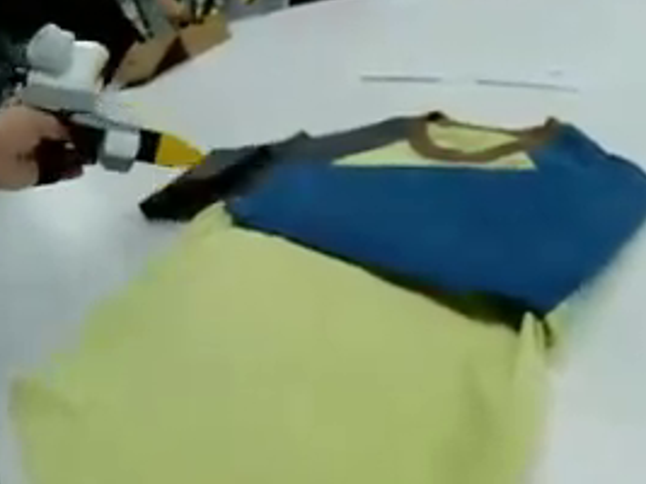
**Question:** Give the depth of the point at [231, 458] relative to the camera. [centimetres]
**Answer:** approx. 23.0 cm

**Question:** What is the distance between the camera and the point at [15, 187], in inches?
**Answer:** approx. 15.9 in

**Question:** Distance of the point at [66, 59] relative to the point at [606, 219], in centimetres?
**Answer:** approx. 43.4 cm

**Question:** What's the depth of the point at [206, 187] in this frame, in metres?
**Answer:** approx. 0.468 m

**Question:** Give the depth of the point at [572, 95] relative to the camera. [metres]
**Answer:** approx. 0.411 m

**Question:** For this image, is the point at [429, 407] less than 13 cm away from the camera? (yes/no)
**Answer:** no

